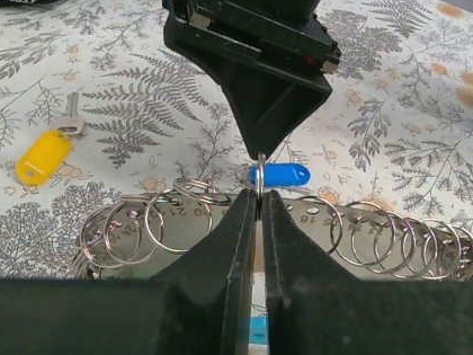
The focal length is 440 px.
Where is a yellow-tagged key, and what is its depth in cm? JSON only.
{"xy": [48, 151], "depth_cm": 30.5}
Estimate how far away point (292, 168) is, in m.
0.34
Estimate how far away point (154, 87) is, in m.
0.39
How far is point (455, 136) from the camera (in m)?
0.42
